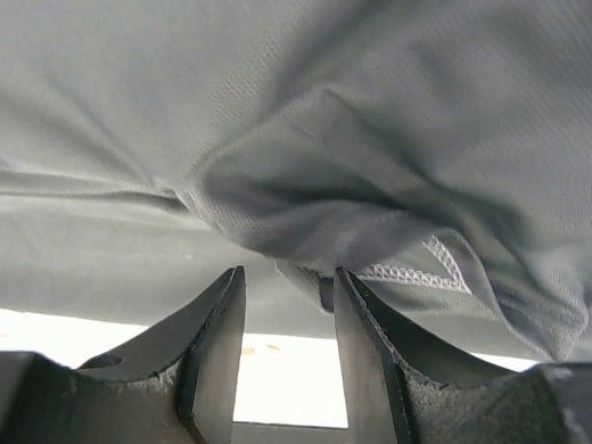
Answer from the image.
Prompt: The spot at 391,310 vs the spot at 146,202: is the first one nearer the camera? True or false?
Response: true

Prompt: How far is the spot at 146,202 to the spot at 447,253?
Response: roughly 0.118 metres

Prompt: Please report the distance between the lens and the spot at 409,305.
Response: roughly 0.185 metres

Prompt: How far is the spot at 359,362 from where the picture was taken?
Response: roughly 0.095 metres

